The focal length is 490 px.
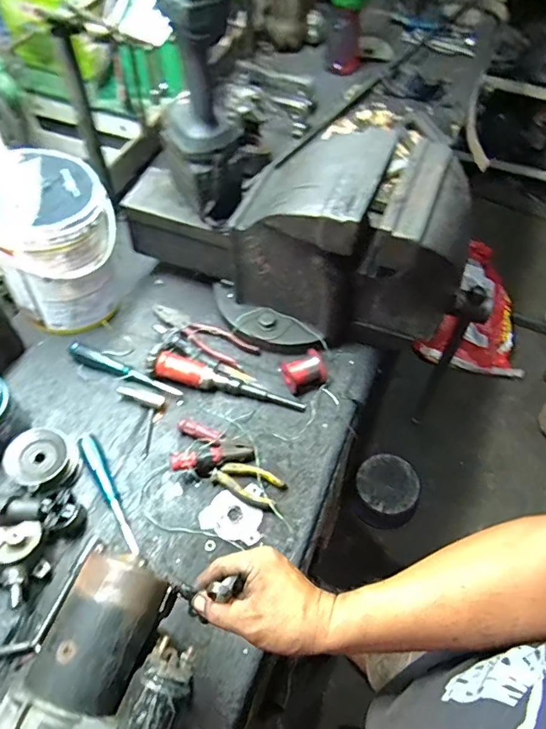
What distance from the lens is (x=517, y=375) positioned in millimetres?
1862

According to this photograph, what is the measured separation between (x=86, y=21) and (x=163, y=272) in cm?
34.7

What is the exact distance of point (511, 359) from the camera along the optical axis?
74.47 inches

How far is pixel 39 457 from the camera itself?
66.1 cm

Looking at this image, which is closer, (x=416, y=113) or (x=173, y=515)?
(x=173, y=515)

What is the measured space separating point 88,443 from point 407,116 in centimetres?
98.2

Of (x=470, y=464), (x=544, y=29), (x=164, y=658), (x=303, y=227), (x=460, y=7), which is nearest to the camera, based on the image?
(x=164, y=658)

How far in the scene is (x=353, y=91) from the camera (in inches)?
49.39

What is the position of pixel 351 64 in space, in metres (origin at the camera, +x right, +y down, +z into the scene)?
(0.197, -0.731, 1.283)

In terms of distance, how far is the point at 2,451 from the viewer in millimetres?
674

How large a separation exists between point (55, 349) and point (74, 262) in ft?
0.539

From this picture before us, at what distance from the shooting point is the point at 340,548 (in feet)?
4.511

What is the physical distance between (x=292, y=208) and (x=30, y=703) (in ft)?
1.860

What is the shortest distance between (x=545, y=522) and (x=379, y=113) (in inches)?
40.51

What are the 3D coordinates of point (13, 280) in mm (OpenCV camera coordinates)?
(-373, -117, 743)

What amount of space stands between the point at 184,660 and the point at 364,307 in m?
0.531

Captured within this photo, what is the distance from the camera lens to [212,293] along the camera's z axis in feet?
2.834

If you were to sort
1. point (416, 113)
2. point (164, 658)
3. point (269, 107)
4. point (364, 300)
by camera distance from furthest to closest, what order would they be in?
point (416, 113) → point (269, 107) → point (364, 300) → point (164, 658)

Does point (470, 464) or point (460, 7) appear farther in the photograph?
point (470, 464)

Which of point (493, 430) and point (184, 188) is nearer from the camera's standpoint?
point (184, 188)

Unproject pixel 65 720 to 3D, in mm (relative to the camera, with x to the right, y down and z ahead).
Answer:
(-161, 278, 362)

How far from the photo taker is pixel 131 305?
0.875 m

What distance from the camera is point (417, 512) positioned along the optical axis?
154.2 centimetres
